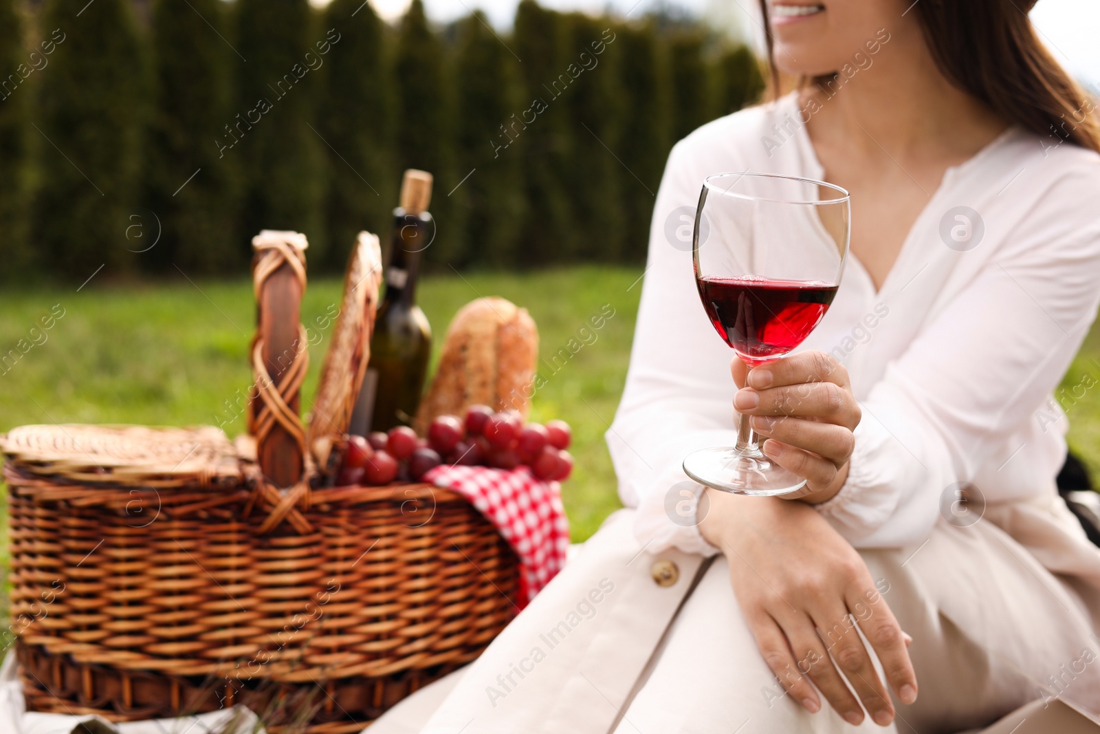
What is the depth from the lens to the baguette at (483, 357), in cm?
211.5
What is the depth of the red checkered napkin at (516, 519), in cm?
178.9
